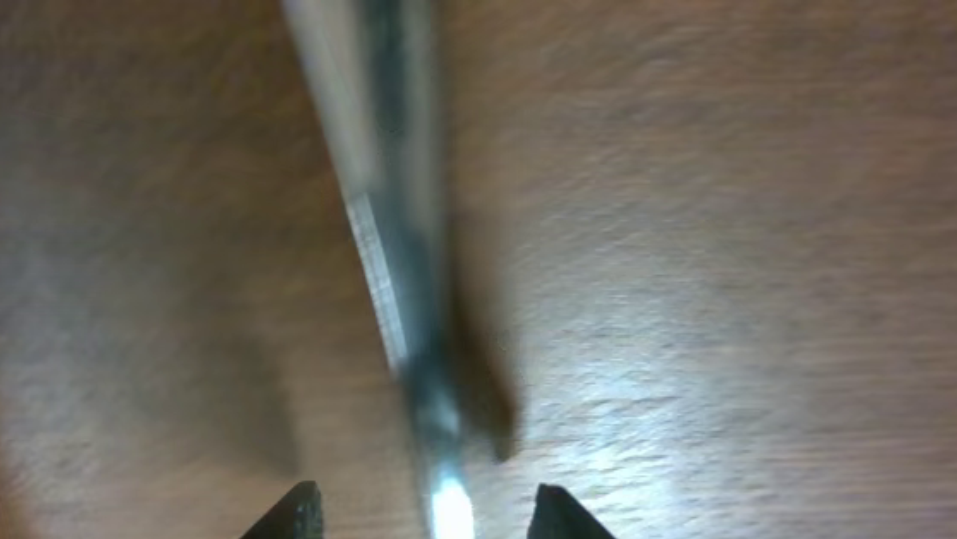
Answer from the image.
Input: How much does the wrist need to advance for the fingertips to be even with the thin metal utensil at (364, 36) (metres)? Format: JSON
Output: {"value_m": 0.009}
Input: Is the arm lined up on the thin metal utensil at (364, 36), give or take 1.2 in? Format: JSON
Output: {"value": false}
